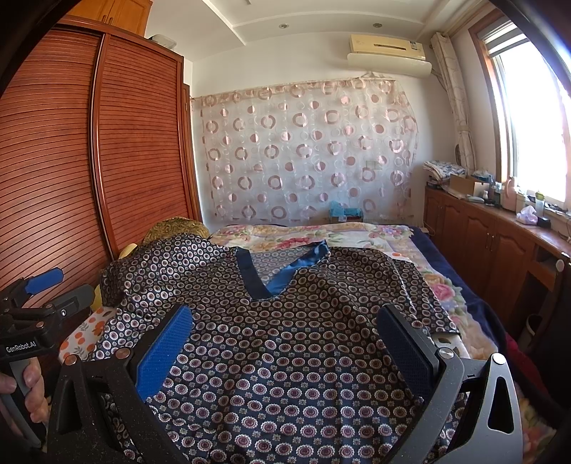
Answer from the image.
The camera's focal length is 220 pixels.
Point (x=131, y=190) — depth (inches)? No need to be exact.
34

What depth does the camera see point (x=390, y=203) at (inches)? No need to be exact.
79

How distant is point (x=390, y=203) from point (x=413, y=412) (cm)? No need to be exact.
215

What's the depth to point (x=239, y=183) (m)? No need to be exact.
2.25

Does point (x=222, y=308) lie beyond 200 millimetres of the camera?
yes

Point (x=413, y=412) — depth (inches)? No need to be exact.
6

